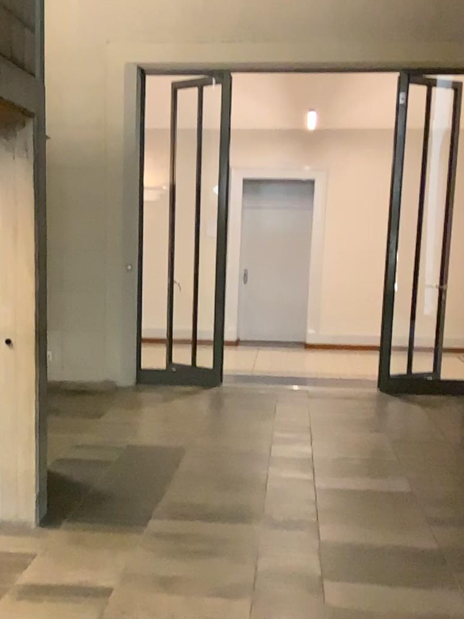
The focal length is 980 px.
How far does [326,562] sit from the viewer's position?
4.57 meters

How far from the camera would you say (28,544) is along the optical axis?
4717 mm

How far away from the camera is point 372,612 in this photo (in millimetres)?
3980

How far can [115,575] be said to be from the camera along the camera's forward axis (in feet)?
14.1
